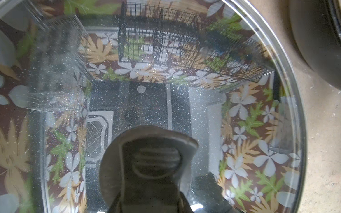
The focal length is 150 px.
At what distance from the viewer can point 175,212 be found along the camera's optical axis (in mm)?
72

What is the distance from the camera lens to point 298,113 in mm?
154

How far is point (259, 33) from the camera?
0.446 ft

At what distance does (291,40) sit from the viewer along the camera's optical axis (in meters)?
0.273

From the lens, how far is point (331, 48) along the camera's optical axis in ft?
0.636

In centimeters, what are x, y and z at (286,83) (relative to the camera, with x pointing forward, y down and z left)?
(15.5, -1.9, -10.4)

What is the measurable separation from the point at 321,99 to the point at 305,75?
0.161 feet

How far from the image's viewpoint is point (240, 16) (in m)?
0.131

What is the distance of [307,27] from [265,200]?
195 millimetres

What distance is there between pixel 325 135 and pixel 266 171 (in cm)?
19.6

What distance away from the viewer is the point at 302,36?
22.3 cm

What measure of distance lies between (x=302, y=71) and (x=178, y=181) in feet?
0.991

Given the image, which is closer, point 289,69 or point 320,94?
point 289,69

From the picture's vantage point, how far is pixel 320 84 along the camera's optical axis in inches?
11.27

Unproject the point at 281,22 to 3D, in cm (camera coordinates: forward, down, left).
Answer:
(27.0, -12.3, -17.2)

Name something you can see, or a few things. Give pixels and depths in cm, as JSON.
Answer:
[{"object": "black pot", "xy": [323, 40], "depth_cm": 19.7}]
